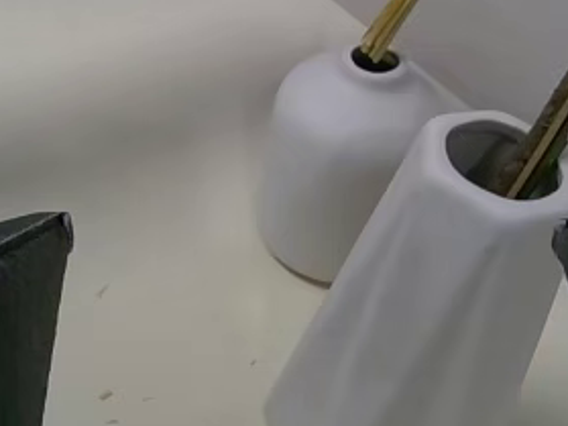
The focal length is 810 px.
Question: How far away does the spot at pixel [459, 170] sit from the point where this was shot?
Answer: 209 mm

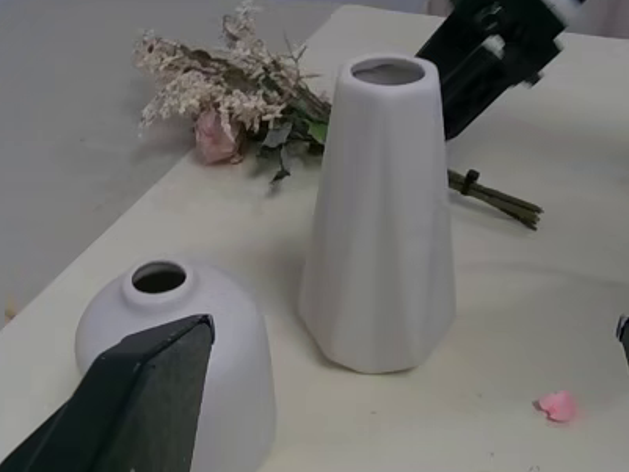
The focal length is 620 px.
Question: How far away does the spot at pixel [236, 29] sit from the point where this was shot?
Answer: 465 mm

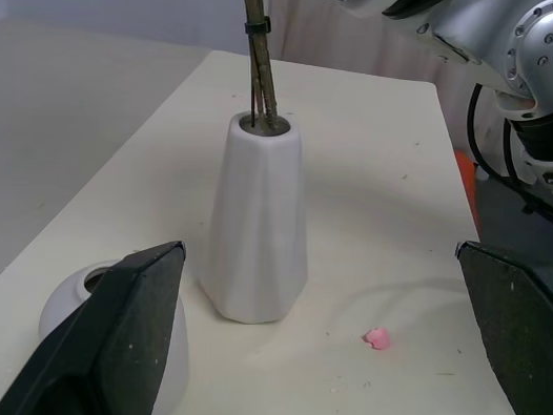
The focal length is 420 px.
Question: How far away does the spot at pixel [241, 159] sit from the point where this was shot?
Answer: 235 mm

